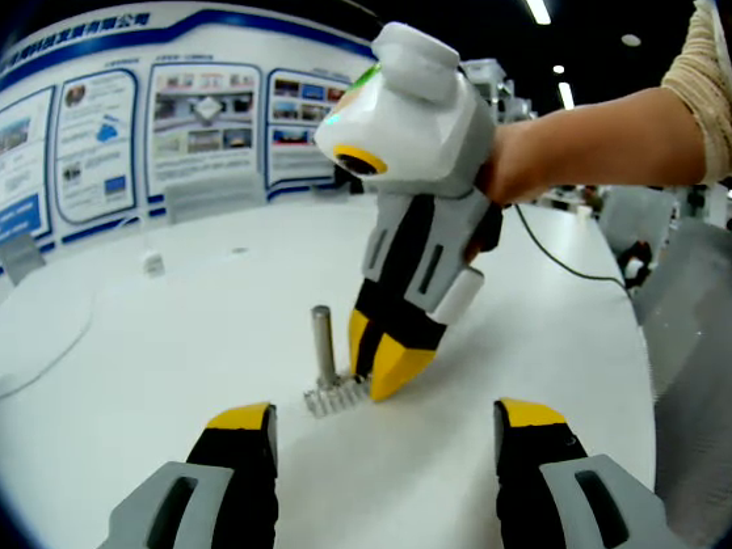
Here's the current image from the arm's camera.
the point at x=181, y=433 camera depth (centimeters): 12.3
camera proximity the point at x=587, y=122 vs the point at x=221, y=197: point at x=587, y=122
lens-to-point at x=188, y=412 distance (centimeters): 14.0
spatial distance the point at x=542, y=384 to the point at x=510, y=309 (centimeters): 11.8
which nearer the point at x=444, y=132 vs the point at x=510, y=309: point at x=444, y=132
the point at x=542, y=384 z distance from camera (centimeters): 16.2
